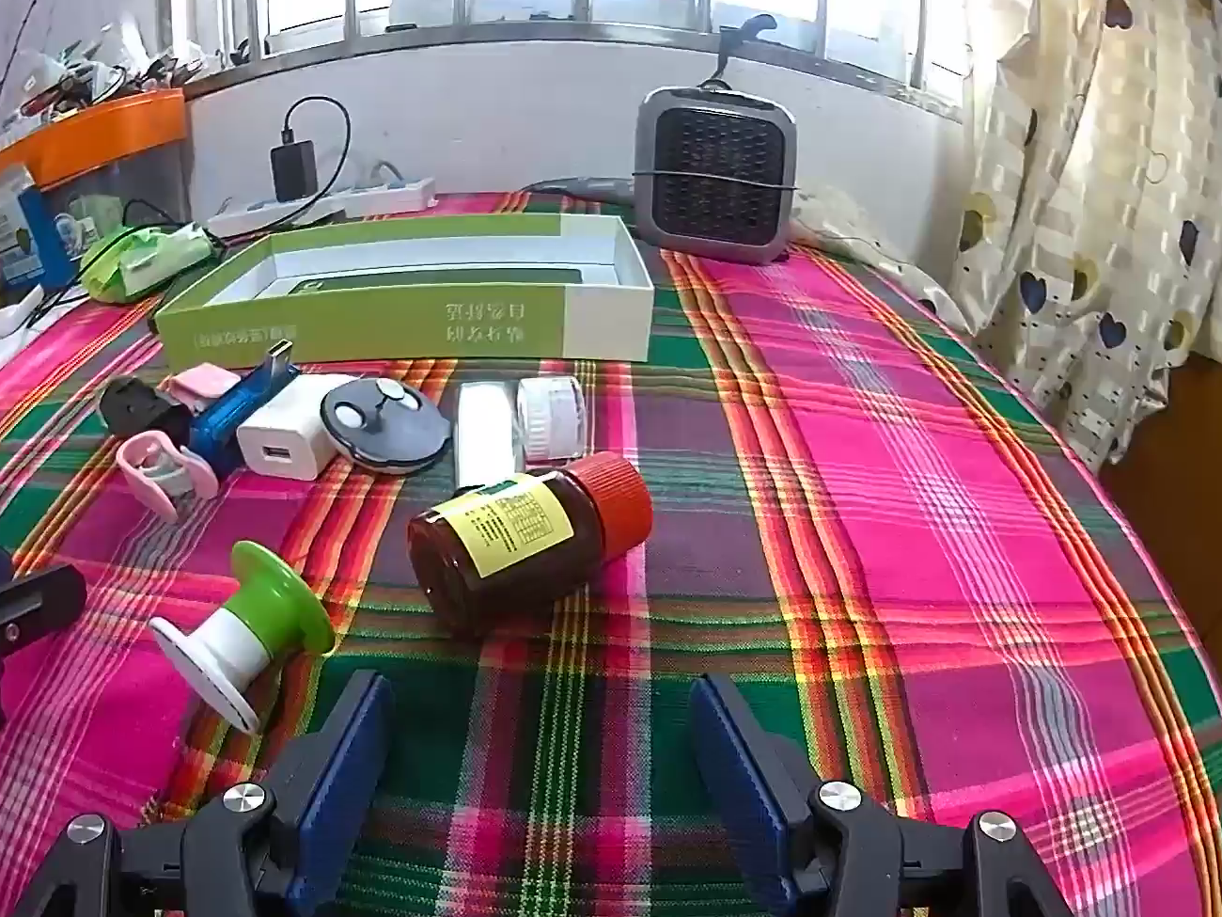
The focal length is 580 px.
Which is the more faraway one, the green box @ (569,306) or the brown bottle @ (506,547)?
green box
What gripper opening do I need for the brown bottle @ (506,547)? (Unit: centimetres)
2.9
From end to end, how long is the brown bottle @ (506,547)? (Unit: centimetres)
6.0
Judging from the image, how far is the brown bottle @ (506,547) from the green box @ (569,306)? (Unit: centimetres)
14.6
